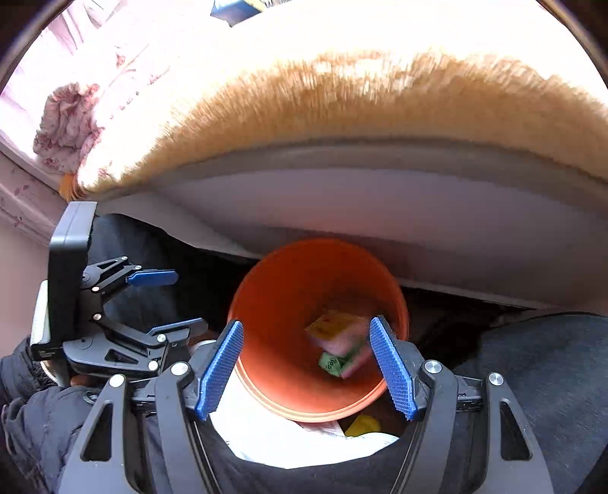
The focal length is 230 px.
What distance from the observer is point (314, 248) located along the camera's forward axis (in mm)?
312

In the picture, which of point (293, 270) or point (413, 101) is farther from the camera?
point (293, 270)

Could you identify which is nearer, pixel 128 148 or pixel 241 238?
pixel 128 148

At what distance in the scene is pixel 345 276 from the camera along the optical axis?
0.370 metres

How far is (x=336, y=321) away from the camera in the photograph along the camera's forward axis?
0.421m

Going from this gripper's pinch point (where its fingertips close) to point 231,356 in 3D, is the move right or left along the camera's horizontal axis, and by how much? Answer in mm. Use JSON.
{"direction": "left", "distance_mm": 36}

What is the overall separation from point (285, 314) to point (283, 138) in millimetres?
343

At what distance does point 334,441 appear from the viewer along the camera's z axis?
0.235 meters

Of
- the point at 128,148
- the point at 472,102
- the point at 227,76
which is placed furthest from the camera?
the point at 128,148

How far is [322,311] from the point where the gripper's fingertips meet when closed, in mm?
326

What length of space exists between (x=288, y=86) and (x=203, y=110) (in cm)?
5.8

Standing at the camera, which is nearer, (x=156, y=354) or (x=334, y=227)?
(x=156, y=354)

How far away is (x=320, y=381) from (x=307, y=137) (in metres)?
0.387

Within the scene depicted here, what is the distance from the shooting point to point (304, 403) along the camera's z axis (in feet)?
0.944

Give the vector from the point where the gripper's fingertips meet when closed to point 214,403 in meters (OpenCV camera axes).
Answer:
(-0.035, 0.015, -0.059)

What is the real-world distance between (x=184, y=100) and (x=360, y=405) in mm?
314

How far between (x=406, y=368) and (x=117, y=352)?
0.600ft

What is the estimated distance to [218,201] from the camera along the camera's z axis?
275 millimetres

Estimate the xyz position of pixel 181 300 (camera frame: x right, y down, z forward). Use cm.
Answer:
(-18.9, 5.5, 31.4)

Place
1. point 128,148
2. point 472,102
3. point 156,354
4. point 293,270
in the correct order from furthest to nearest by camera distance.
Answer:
point 293,270, point 128,148, point 156,354, point 472,102

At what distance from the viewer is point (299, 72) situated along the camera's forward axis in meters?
0.072

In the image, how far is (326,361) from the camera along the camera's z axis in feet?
1.332

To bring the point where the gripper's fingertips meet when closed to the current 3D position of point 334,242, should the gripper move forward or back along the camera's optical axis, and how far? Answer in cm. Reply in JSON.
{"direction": "forward", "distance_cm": 16.1}

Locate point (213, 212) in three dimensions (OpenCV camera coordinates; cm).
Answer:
(-13.9, -7.7, 32.6)

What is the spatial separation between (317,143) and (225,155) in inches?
2.32

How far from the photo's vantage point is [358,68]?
63 mm

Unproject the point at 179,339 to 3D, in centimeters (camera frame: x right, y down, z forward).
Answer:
(-10.0, 5.9, 15.7)
